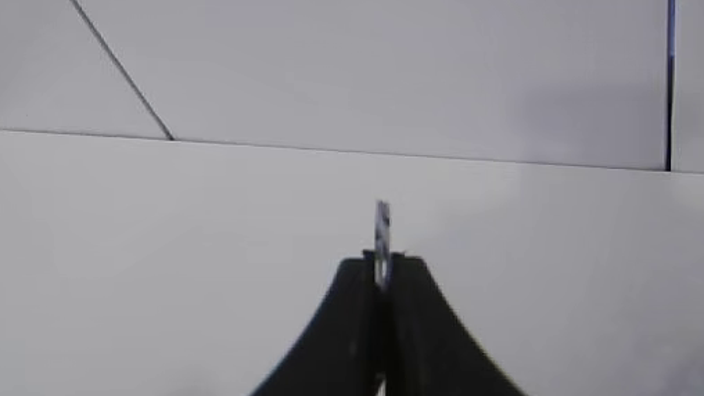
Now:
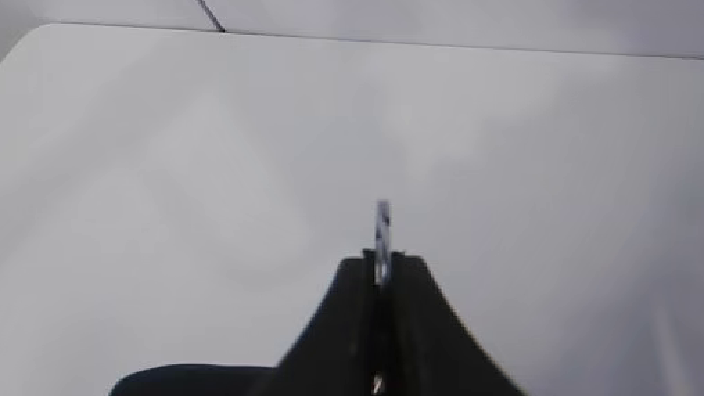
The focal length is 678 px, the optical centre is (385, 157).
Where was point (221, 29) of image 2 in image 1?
[170, 137]
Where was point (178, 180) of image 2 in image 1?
[119, 288]
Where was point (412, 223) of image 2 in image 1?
hidden
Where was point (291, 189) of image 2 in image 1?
[235, 295]
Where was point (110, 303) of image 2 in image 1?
out of view
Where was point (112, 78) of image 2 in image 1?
[57, 185]
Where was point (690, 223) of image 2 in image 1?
[620, 323]
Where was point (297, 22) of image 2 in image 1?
[246, 131]
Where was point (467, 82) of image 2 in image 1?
[409, 188]
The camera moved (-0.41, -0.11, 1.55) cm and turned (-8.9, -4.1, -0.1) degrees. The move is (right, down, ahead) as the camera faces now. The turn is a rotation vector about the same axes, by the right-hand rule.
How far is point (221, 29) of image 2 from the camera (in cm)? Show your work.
Same point in image 1: (170, 137)
Lens distortion: small
Corrected for the turn = (170, 137) rotated by (8.9, 4.1, 0.1) degrees = (219, 31)
Parallax in x = 219 - 221 = -2 px, too small to triangulate
Depth by eye ≈ 59.5 cm
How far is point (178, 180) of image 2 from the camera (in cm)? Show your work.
Same point in image 1: (119, 288)
Lens distortion: small
Corrected for the turn = (119, 288) rotated by (8.9, 4.1, 0.1) degrees = (178, 179)
Parallax in y = 179 - 180 = -1 px, too small to triangulate
Depth by eye ≈ 50.2 cm
